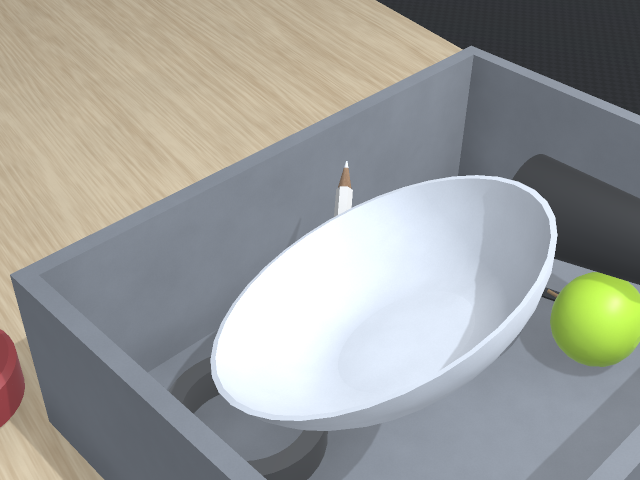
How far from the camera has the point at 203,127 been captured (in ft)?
2.720

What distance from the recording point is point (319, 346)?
19.57 inches

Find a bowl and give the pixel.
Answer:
(387, 305)

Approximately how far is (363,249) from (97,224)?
27.3cm

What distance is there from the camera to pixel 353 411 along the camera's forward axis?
37.3 cm

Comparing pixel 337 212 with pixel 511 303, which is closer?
pixel 511 303

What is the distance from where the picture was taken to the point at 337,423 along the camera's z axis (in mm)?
383

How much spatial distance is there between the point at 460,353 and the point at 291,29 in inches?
25.09

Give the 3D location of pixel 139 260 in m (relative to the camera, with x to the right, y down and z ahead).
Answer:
(-0.107, 0.012, 0.529)

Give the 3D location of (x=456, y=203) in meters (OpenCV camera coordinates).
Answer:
(0.078, -0.021, 0.507)

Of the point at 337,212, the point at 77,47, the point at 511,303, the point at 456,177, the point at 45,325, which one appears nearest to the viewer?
the point at 511,303

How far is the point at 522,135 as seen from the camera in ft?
2.259

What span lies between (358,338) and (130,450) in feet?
0.439

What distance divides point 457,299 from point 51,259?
22.2 centimetres

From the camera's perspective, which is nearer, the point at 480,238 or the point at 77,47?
the point at 480,238

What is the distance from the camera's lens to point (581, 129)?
2.121 feet

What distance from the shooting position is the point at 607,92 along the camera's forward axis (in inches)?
104.54

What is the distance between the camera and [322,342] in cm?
49.9
